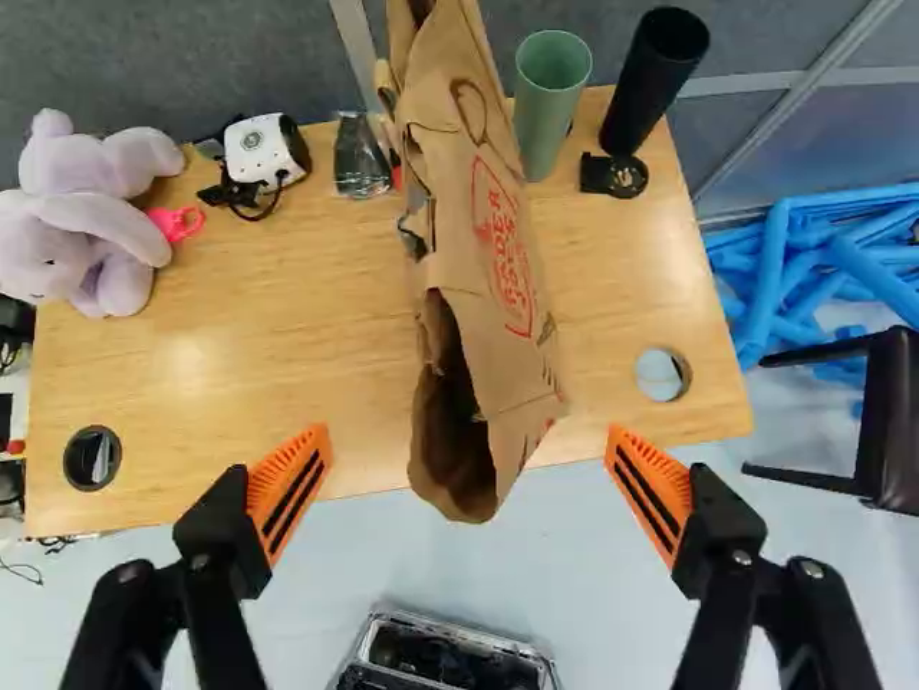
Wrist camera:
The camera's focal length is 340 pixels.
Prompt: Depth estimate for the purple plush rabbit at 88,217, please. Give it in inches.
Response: 15.6 in.

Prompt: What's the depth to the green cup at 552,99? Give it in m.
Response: 0.396 m.

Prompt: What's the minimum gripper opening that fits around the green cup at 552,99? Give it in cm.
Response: 7.5 cm.

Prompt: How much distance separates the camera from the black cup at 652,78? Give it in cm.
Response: 41.8 cm.

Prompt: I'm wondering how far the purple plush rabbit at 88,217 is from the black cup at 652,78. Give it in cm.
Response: 70.8 cm.

